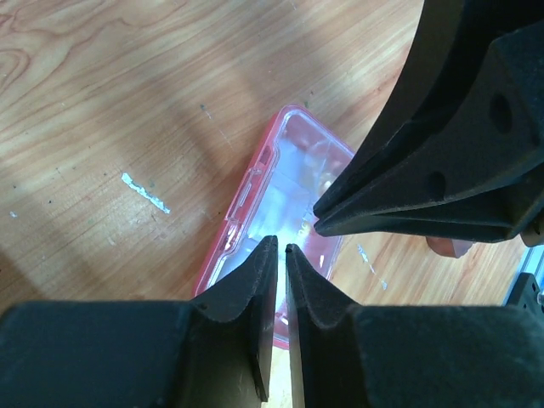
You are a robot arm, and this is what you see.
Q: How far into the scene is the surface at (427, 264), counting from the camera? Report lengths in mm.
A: The depth is 264 mm.
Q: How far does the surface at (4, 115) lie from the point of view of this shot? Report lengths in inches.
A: I'd estimate 4.7 in.
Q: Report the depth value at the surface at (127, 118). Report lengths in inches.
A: The camera is 5.7 in from the surface at (127, 118).
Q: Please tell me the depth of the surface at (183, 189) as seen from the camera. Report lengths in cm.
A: Estimated at 15.7 cm.
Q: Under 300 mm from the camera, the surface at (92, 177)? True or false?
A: True.
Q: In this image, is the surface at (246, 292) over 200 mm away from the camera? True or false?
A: False.
